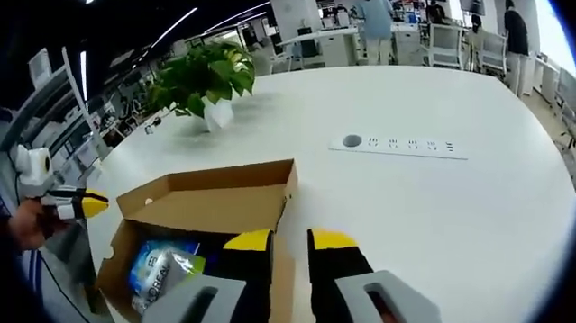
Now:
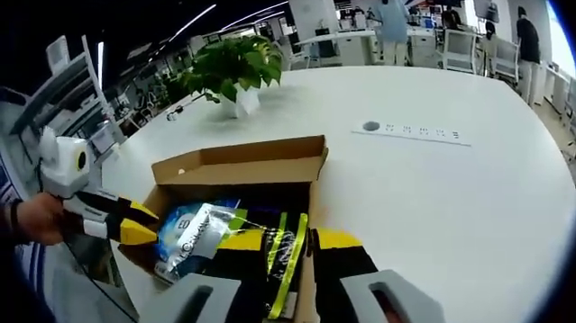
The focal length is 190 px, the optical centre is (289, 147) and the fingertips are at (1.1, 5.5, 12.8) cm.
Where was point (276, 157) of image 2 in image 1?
[243, 184]
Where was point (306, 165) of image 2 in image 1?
[272, 195]
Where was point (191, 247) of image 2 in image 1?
[157, 292]
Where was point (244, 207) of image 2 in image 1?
[202, 254]
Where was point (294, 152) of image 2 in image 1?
[261, 179]
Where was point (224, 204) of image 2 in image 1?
[184, 249]
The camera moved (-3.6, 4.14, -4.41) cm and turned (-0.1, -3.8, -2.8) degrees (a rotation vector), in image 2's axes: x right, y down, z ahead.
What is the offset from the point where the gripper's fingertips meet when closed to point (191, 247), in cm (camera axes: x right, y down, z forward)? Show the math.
Match in image 1: (157, 292)
Lens distortion: too large to triangulate
Depth by eye ≈ 18.8 cm
Right of the camera ≈ -12.1 cm
Down from the camera ≈ 12.5 cm
From the fingertips = (right, down, depth) - fingertips = (-12.1, 12.5, 18.8) - (1.1, 5.5, 12.8) = (-13.2, 7.0, 6.0) cm
Would the fingertips close on that exact spot? no
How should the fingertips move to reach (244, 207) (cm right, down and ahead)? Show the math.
Match in image 1: (202, 254)
Lens distortion: too large to triangulate
Depth by eye ≈ 23.1 cm
Right of the camera ≈ -5.7 cm
Down from the camera ≈ 7.8 cm
From the fingertips = (right, down, depth) - fingertips = (-5.7, 7.8, 23.1) - (1.1, 5.5, 12.8) = (-6.8, 2.3, 10.3) cm
Would the fingertips close on that exact spot? no
